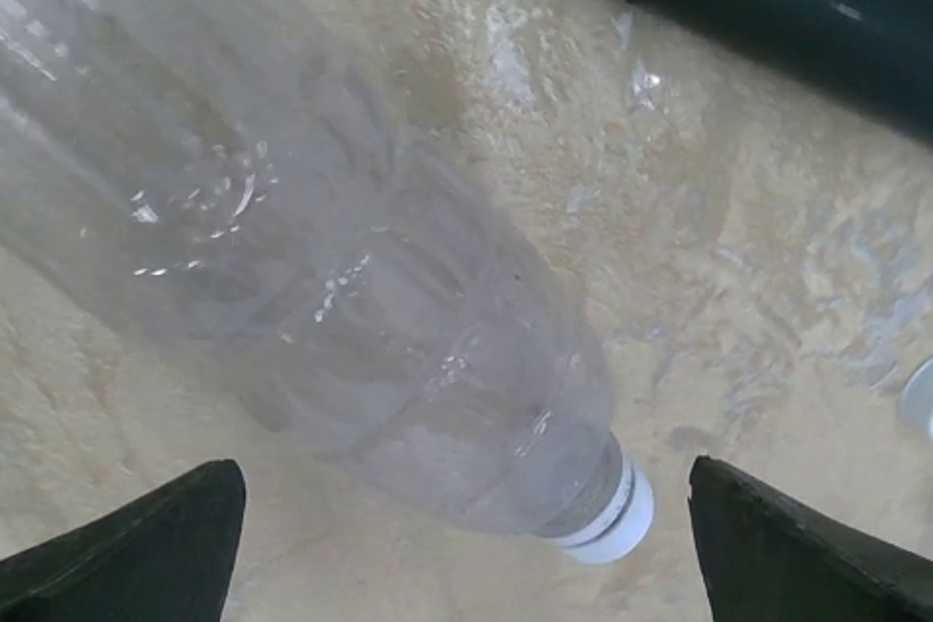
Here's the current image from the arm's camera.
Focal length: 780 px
<question>Would moving the gripper ahead by 3 centimetres leave its fingertips short of the bottle at (91,75)? Answer in JSON.</question>
<answer>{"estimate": true}</answer>
<question>Should the gripper move to the right or to the left in order to pull away from the bottle at (91,75)? Answer in JSON.</question>
<answer>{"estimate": "right"}</answer>
